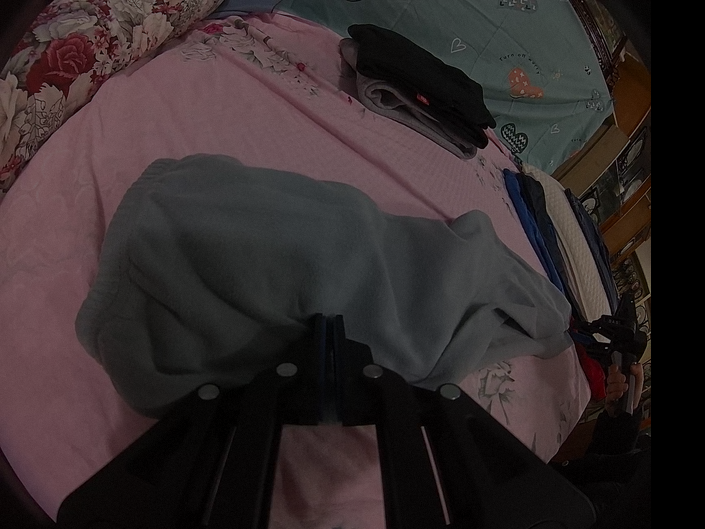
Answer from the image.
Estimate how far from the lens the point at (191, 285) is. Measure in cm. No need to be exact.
By my estimate, the point at (191, 285) is 9 centimeters from the camera.
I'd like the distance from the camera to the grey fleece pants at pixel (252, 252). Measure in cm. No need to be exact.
The distance from the camera to the grey fleece pants at pixel (252, 252) is 10 centimeters.
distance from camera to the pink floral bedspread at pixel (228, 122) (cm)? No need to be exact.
From the lens, the pink floral bedspread at pixel (228, 122) is about 18 centimeters away.
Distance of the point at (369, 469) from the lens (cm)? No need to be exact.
The camera sees the point at (369, 469) at a depth of 9 centimeters.
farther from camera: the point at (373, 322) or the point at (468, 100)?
Ranking the point at (373, 322) and the point at (468, 100) by depth, the farther comes out as the point at (468, 100).
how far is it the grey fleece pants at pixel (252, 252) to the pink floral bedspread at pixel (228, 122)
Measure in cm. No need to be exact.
The Euclidean distance from the grey fleece pants at pixel (252, 252) to the pink floral bedspread at pixel (228, 122) measures 15 centimeters.
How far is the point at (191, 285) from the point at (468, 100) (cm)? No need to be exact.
Measured point to point, the point at (191, 285) and the point at (468, 100) are 44 centimeters apart.
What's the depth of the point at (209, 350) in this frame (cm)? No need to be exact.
The point at (209, 350) is at a depth of 9 centimeters.
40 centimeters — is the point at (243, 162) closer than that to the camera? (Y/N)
Y
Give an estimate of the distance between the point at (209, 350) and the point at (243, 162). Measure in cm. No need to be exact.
The vector from the point at (209, 350) to the point at (243, 162) has a length of 14 centimeters.
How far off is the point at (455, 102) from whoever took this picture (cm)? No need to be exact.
The distance between the camera and the point at (455, 102) comes out to 27 centimeters.
